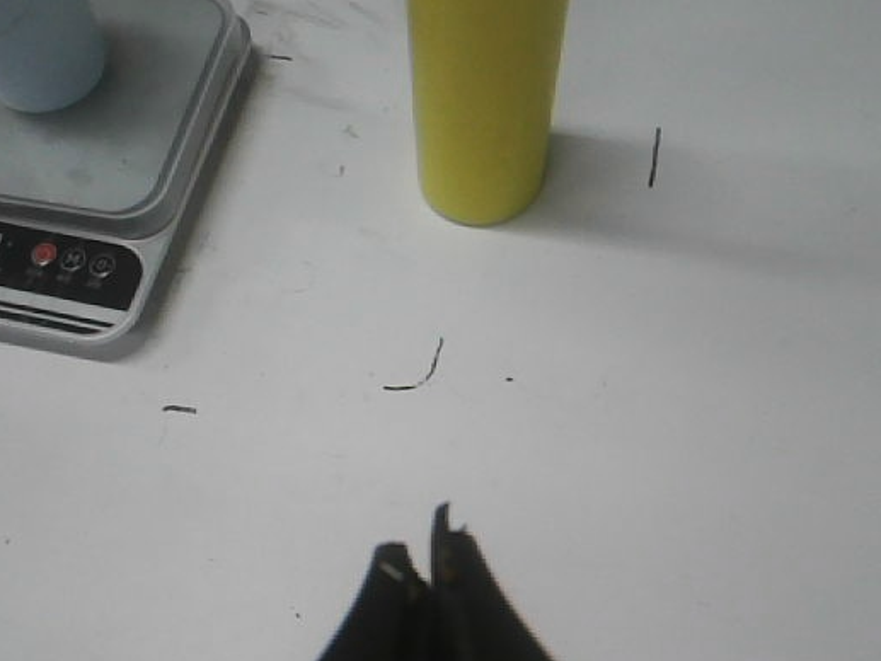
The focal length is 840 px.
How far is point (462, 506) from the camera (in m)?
0.351
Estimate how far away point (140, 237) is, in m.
0.389
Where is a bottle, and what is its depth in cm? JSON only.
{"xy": [486, 106], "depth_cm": 33.4}
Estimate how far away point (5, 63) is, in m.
0.364
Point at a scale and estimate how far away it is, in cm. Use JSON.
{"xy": [60, 193], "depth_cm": 38.4}
